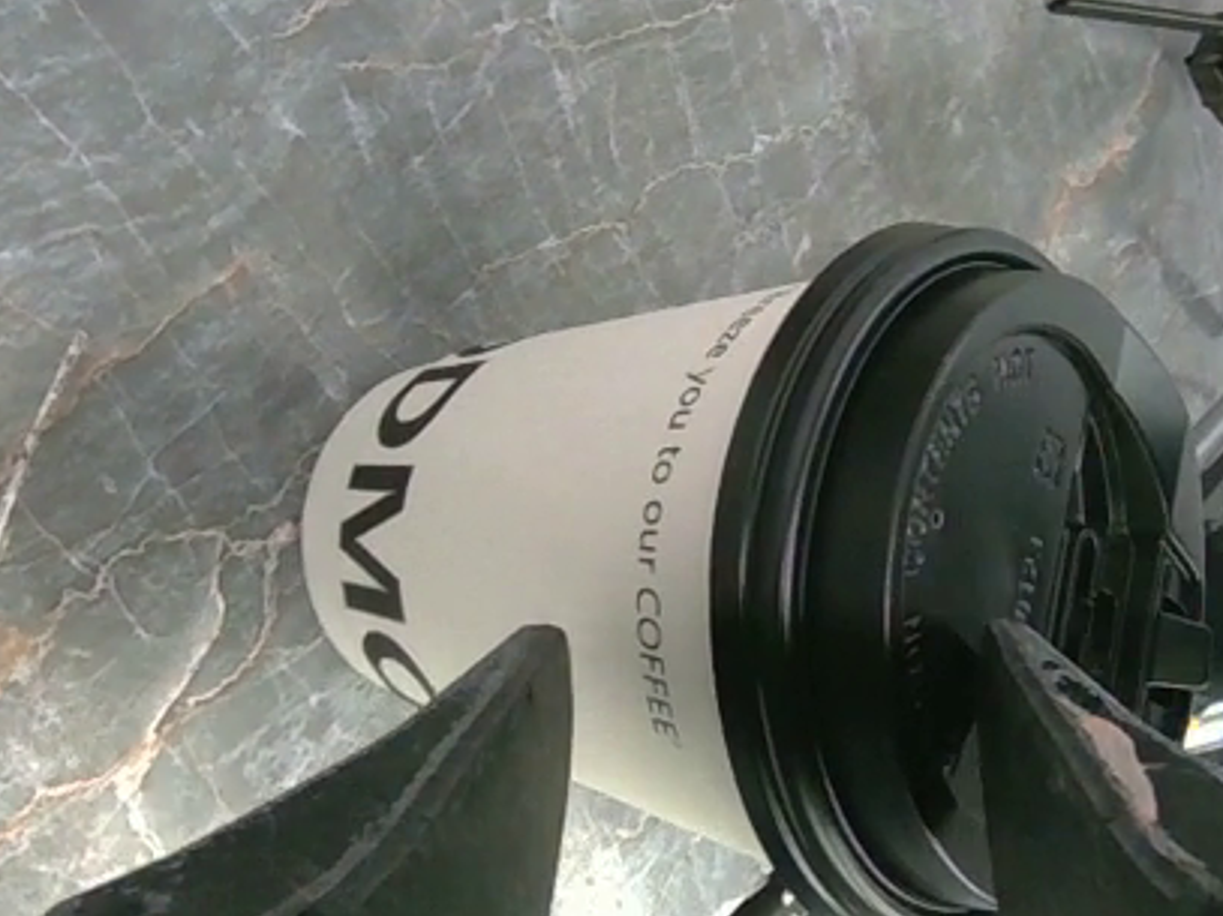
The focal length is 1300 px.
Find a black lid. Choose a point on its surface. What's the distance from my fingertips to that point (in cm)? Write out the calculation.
Where the fingertips would meet: at (769, 656), depth: about 14.9 cm
Black lid: at (948, 476), depth: about 14.2 cm
Ahead = object depth - fingertip depth = 14.2 - 14.9 = -0.7 cm
Right of the fingertips: about 2.0 cm
Down from the fingertips: about -2.0 cm
Total distance = sqrt(ahead^2 + right^2 + down^2) = sqrt((-0.7)^2 + 2.0^2 + (-2.0)^2) = 2.9 cm
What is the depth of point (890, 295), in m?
0.14
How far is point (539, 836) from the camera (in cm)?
11.8
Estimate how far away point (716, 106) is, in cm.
28.6
